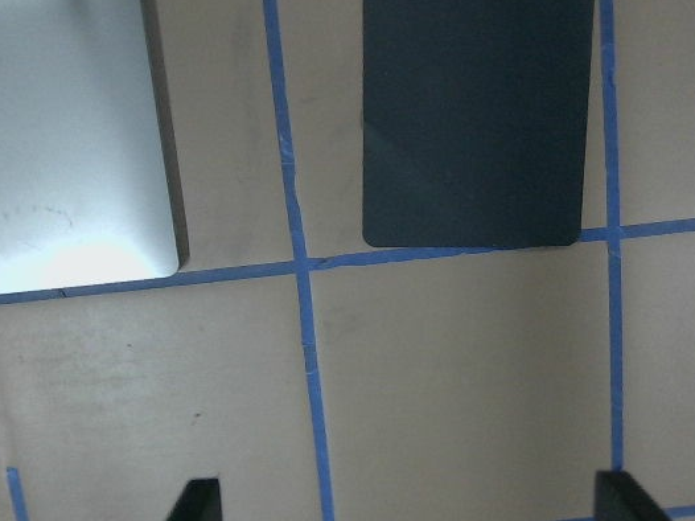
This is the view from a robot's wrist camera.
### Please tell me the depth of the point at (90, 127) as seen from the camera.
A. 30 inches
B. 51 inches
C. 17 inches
C.

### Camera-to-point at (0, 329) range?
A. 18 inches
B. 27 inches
A.

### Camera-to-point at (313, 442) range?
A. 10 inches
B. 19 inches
B.

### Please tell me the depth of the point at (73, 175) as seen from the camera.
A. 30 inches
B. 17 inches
B.

